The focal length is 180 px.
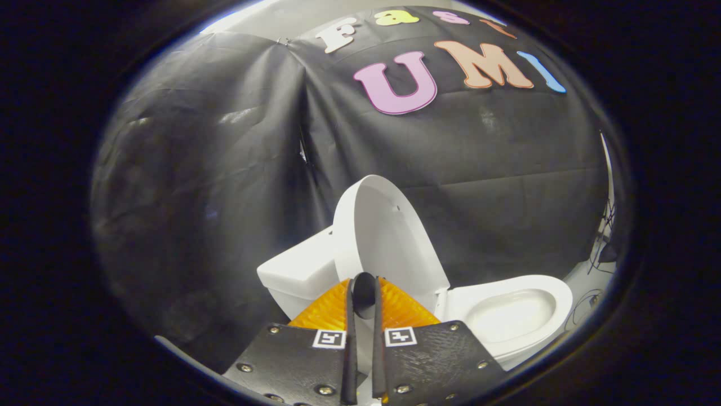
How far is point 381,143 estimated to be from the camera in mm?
698

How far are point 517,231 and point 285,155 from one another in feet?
2.950

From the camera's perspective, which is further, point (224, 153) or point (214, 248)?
point (224, 153)

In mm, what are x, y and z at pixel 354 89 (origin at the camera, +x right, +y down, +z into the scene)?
(-52, -616, 660)

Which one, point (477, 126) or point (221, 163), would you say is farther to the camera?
point (477, 126)

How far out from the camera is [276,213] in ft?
1.563

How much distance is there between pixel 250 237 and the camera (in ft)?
1.345

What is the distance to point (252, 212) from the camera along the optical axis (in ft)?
1.405

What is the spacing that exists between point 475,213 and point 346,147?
0.598 m

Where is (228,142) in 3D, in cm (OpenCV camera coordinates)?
(-42.1, -23.9, 41.4)

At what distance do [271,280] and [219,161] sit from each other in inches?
17.53

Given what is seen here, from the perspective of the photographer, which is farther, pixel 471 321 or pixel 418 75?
pixel 418 75

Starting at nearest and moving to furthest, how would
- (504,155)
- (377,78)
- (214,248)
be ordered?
(214,248)
(504,155)
(377,78)

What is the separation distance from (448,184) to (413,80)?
0.503 m

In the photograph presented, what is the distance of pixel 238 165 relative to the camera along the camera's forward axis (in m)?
0.425

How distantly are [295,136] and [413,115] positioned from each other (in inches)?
17.94

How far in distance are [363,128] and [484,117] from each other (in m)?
0.496

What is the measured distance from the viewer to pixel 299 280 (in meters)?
0.166

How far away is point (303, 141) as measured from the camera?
0.672 meters

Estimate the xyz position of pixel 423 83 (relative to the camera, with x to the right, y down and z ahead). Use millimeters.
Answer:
(225, -568, 530)

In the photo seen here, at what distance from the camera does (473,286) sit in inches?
18.04

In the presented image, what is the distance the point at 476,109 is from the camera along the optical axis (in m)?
0.488

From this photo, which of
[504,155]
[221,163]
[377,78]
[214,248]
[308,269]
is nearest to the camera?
[308,269]
